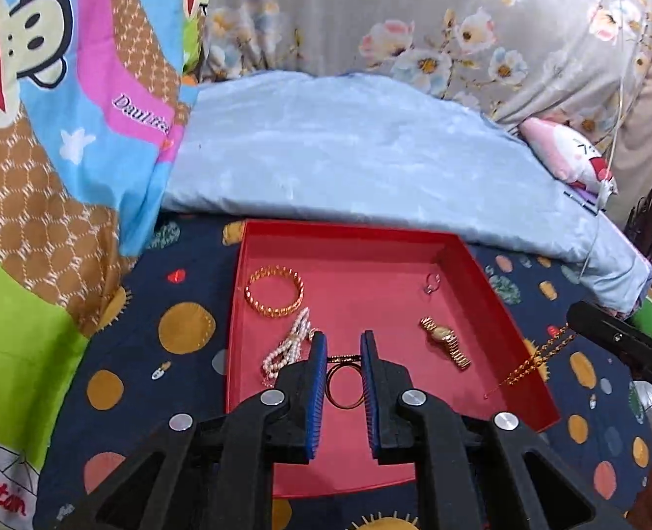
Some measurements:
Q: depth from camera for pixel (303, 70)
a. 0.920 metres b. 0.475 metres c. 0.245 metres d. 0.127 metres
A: a. 0.920 metres
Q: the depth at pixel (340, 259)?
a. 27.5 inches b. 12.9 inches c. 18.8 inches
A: b. 12.9 inches
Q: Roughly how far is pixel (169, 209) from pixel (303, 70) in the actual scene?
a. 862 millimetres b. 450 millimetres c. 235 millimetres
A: a. 862 millimetres
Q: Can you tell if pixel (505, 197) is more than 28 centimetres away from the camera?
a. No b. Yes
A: b. Yes
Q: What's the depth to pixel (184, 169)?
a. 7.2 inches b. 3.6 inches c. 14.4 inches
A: c. 14.4 inches
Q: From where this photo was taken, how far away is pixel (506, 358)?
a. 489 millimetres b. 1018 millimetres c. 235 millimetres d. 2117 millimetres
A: c. 235 millimetres
